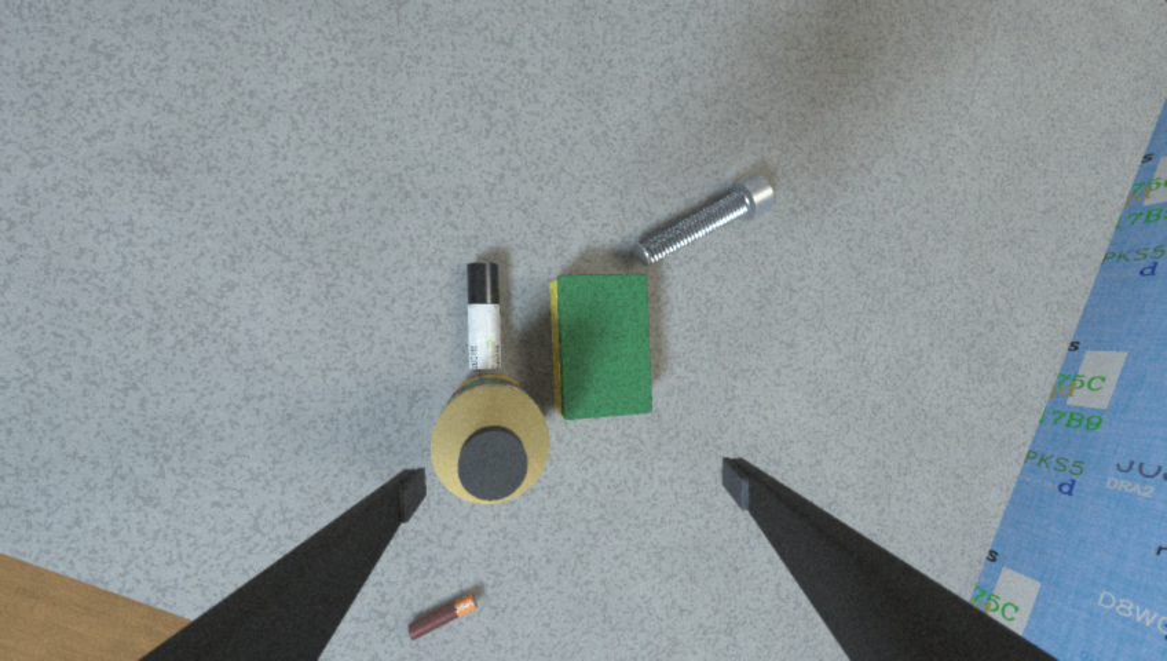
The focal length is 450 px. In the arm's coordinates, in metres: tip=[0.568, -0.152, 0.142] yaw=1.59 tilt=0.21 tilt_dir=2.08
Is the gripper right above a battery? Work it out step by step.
Battery: pixel (483, 316)
Spot straight below the gripper: (536, 415)
Offset right in the picture ≈ -0.025 m
Offset up in the picture ≈ 0.054 m
Picture right, in the arm's axes = (cos(yaw), sin(yaw)) = (cos(1.59), sin(1.59)) = (-0.019, 1.000)
Picture up, in the arm's axes = (-sin(yaw), cos(yaw)) = (-1.000, -0.019)
Move = offset right × picture right + offset up × picture up = -0.025 × (-0.019, 1.000) + 0.054 × (-1.000, -0.019) = (-0.054, -0.026) m
New position = tip + move = (0.568, -0.152) + (-0.054, -0.026) = (0.514, -0.178) m
Distance to move = √((-0.054)² + (-0.026)²) = 0.060 m
Lined up (within 0.02 m)? 0.060 ≥ 0.02, so no
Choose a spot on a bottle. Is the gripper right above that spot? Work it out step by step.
Bottle: pixel (493, 445)
Spot straight below the gripper: (536, 415)
Offset right in the picture ≈ -0.022 m
Offset up in the picture ≈ -0.006 m
Picture right, in the arm's axes = (cos(yaw), sin(yaw)) = (cos(1.59), sin(1.59)) = (-0.019, 1.000)
Picture up, in the arm's axes = (-sin(yaw), cos(yaw)) = (-1.000, -0.019)
Move = offset right × picture right + offset up × picture up = -0.022 × (-0.019, 1.000) + (-0.006) × (-1.000, -0.019) = (0.006, -0.022) m
New position = tip + move = (0.568, -0.152) + (0.006, -0.022) = (0.574, -0.174) m
Distance to move = √(0.006² + (-0.022)²) = 0.023 m
Lined up (within 0.02 m)? 0.023 ≥ 0.02, so no
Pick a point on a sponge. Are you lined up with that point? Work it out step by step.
Sponge: pixel (600, 344)
Spot straight below the gripper: (536, 415)
Offset right in the picture ≈ 0.050 m
Offset up in the picture ≈ 0.034 m
Picture right, in the arm's axes = (cos(yaw), sin(yaw)) = (cos(1.59), sin(1.59)) = (-0.019, 1.000)
Picture up, in the arm's axes = (-sin(yaw), cos(yaw)) = (-1.000, -0.019)
Move = offset right × picture right + offset up × picture up = 0.050 × (-0.019, 1.000) + 0.034 × (-1.000, -0.019) = (-0.035, 0.049) m
New position = tip + move = (0.568, -0.152) + (-0.035, 0.049) = (0.533, -0.103) m
Distance to move = √((-0.035)² + 0.049²) = 0.060 m
Lined up (within 0.02 m)? 0.060 ≥ 0.02, so no
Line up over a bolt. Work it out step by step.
Bolt: pixel (710, 218)
Spot straight below the gripper: (536, 415)
Offset right in the picture ≈ 0.137 m
Offset up in the picture ≈ 0.122 m
Picture right, in the arm's axes = (cos(yaw), sin(yaw)) = (cos(1.59), sin(1.59)) = (-0.019, 1.000)
Picture up, in the arm's axes = (-sin(yaw), cos(yaw)) = (-1.000, -0.019)
Move = offset right × picture right + offset up × picture up = 0.137 × (-0.019, 1.000) + 0.122 × (-1.000, -0.019) = (-0.125, 0.135) m
New position = tip + move = (0.568, -0.152) + (-0.125, 0.135) = (0.443, -0.017) m
Distance to move = √((-0.125)² + 0.135²) = 0.184 m
Lined up already (within 0.02 m)? 0.184 ≥ 0.02, so no
